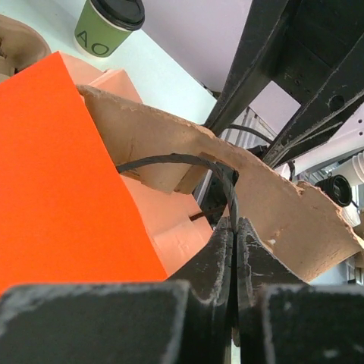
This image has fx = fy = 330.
| more remote of point x=184, y=26 and the takeout coffee located at x=107, y=22 | Point x=184, y=26. |
| closest to lens, point x=117, y=63 or point x=51, y=115 | Point x=51, y=115. |
| point x=192, y=75 z-depth | 83.7 cm. |
